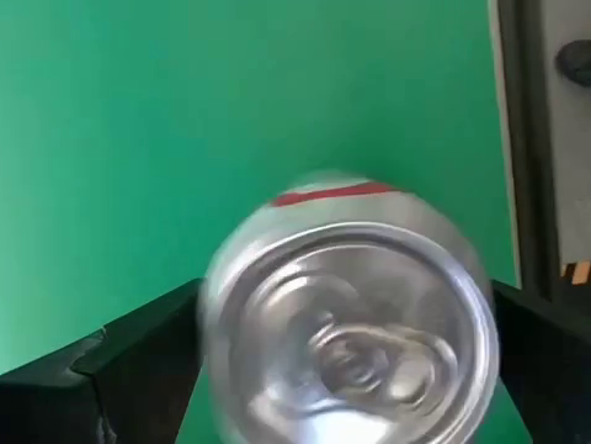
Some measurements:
**Question:** Say the depth of the surface at (174, 189).
**Answer:** 19.6 cm from the camera.

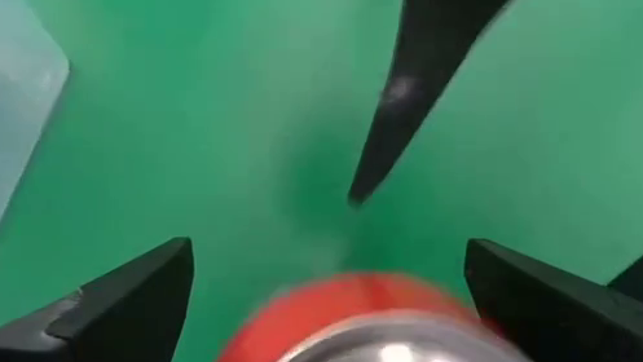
**Question:** Say the depth of the surface at (527, 349).
**Answer:** 8.6 cm from the camera.

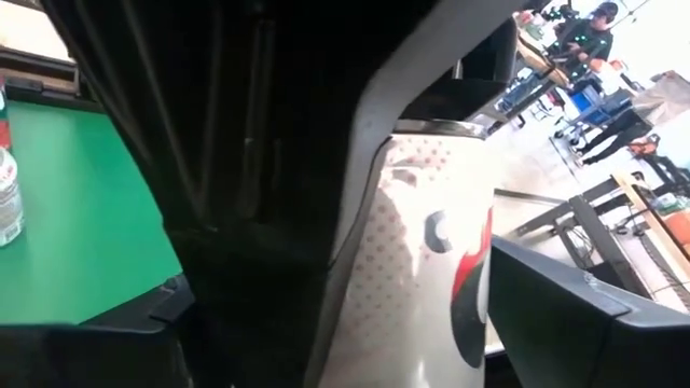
**Question:** Say the depth of the surface at (422, 217).
**Answer:** 6.9 cm from the camera.

